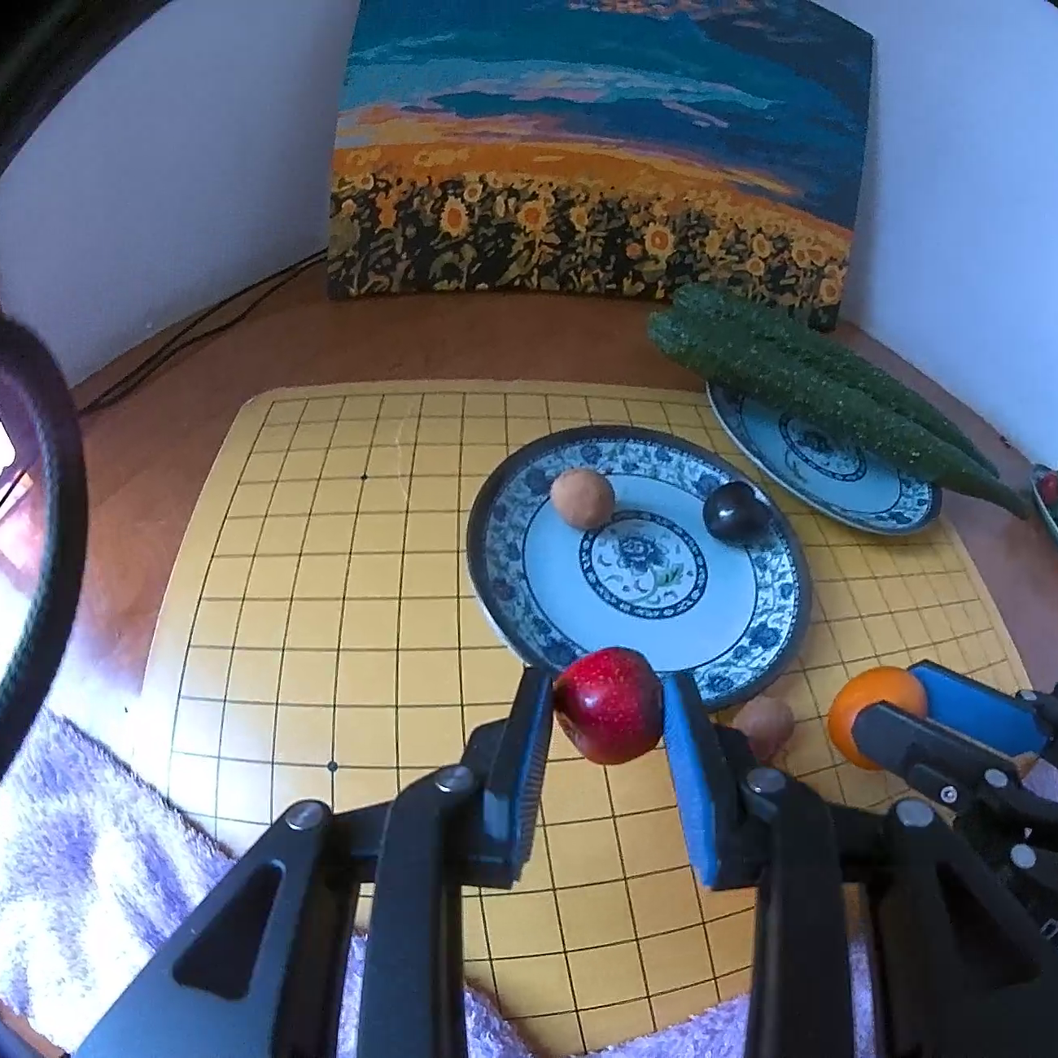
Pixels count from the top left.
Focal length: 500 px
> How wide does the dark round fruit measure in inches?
1.1 in.
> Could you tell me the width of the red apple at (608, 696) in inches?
1.1 in.
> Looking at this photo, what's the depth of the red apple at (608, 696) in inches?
4.6 in.
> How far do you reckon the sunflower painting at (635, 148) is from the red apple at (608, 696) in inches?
16.4 in.
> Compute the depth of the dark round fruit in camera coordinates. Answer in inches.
8.4 in.
